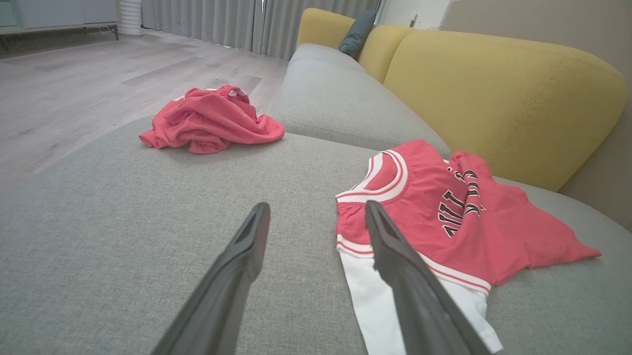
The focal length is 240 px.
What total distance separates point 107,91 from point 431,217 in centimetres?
172.7

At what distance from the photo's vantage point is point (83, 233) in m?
0.20

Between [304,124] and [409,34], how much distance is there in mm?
1243

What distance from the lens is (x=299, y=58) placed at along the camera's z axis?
59.06 inches

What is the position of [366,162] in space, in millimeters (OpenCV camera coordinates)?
(86, -44, 412)

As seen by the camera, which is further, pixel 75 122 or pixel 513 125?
pixel 75 122

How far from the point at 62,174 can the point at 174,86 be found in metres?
1.60

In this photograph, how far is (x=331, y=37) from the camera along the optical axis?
247.4 centimetres

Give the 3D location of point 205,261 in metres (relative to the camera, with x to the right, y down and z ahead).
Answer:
(-0.093, 0.062, 0.202)

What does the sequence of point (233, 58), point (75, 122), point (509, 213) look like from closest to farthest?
point (509, 213), point (75, 122), point (233, 58)

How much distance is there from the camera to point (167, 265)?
7.57 inches

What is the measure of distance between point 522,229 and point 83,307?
19.05 inches

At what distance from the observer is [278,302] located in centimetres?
18.9

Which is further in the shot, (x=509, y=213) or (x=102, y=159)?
(x=509, y=213)

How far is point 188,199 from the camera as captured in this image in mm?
251

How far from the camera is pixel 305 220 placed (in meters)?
0.26

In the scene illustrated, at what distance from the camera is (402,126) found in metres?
0.72

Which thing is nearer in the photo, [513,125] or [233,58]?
[513,125]

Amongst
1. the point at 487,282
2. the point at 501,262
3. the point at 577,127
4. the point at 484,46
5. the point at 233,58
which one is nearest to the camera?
the point at 487,282

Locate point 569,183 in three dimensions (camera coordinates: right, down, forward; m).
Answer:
(0.768, -0.013, 0.695)

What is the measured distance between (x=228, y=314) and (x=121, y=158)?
0.33 meters

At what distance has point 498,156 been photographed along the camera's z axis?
64.8 centimetres

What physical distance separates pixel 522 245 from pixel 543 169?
21.54 inches
